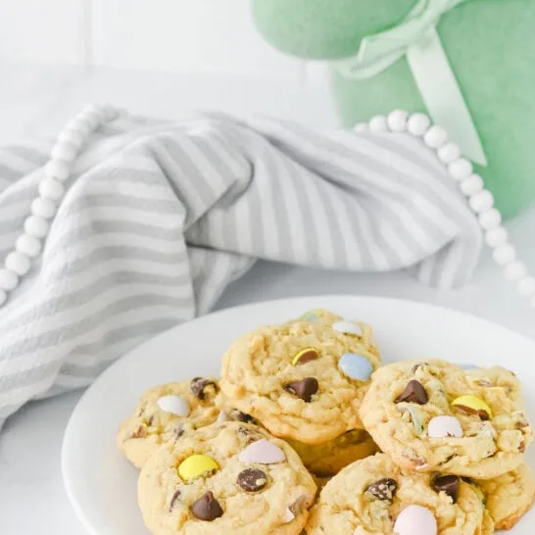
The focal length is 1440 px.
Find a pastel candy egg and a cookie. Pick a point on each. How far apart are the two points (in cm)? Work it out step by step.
Pastel candy egg: pixel (262, 453), depth ~ 56.6 cm
Cookie: pixel (448, 417), depth ~ 57.2 cm
Gap in the image plane ~ 7.5 cm
Depth gap = 57.2 - 56.6 = 0.6 cm
Distance = sqrt(gap in the image plane**2 + depth gap**2) = sqrt(7.5**2 + 0.6**2) = 7.5 cm
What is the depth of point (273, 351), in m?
0.62
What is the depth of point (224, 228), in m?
0.71
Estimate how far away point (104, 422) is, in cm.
61.3
